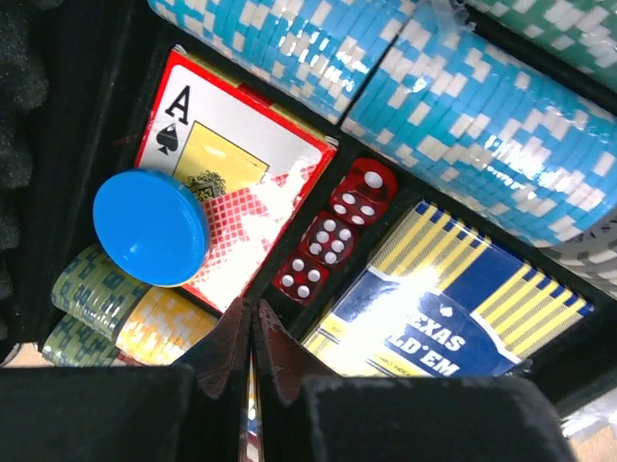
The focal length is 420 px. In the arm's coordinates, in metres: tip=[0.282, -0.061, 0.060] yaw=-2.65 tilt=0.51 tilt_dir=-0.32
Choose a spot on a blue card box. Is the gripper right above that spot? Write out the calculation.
Blue card box: pixel (448, 308)
Where the gripper would land: (275, 273)
Error right in the picture: about 0.065 m
Error up in the picture: about -0.001 m
Picture right, in the arm's axes = (cos(yaw), sin(yaw)) = (cos(-2.65), sin(-2.65)) = (-0.882, -0.472)
Picture up, in the arm's axes = (-sin(yaw), cos(yaw)) = (0.472, -0.882)
Move = error right * picture right + error up * picture up = 0.065 * (-0.882, -0.472) + (-0.001) * (0.472, -0.882) = (-0.058, -0.030) m
New position = tip + move = (0.282, -0.061) + (-0.058, -0.030) = (0.224, -0.091) m
Length of the move = sqrt((-0.058)^2 + (-0.030)^2) = 0.065 m
Lined up (within 0.02 m)? 0.065 >= 0.02, so no
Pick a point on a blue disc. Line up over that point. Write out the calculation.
Blue disc: pixel (151, 228)
Where the gripper would land: (275, 273)
Error right in the picture: about -0.045 m
Error up in the picture: about 0.020 m
Picture right, in the arm's axes = (cos(yaw), sin(yaw)) = (cos(-2.65), sin(-2.65)) = (-0.882, -0.472)
Picture up, in the arm's axes = (-sin(yaw), cos(yaw)) = (0.472, -0.882)
Move = error right * picture right + error up * picture up = -0.045 * (-0.882, -0.472) + 0.020 * (0.472, -0.882) = (0.049, 0.004) m
New position = tip + move = (0.282, -0.061) + (0.049, 0.004) = (0.331, -0.057) m
Length of the move = sqrt(0.049^2 + 0.004^2) = 0.049 m
Lined up to begin with (within 0.02 m)? 0.049 >= 0.02, so no
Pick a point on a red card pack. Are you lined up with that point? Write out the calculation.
Red card pack: pixel (245, 144)
Where the gripper would land: (275, 273)
Error right in the picture: about -0.010 m
Error up in the picture: about 0.053 m
Picture right, in the arm's axes = (cos(yaw), sin(yaw)) = (cos(-2.65), sin(-2.65)) = (-0.882, -0.472)
Picture up, in the arm's axes = (-sin(yaw), cos(yaw)) = (0.472, -0.882)
Move = error right * picture right + error up * picture up = -0.010 * (-0.882, -0.472) + 0.053 * (0.472, -0.882) = (0.034, -0.042) m
New position = tip + move = (0.282, -0.061) + (0.034, -0.042) = (0.316, -0.103) m
Length of the move = sqrt(0.034^2 + (-0.042)^2) = 0.054 m
Lined up (within 0.02 m)? 0.054 >= 0.02, so no
